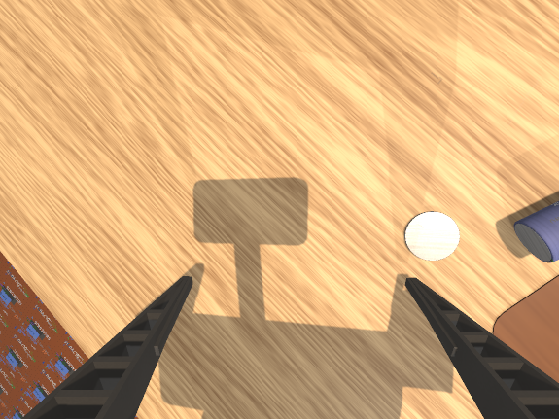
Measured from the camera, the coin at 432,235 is 5.5 inches away.
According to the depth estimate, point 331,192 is 6.0 inches from the camera.
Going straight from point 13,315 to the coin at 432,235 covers 69.0 inches.
